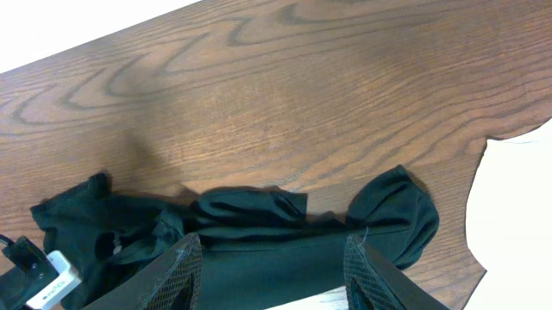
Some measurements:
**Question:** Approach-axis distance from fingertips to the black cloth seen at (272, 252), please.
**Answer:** roughly 21.7 centimetres

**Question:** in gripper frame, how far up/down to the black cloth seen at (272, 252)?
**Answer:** down: 20.9 centimetres

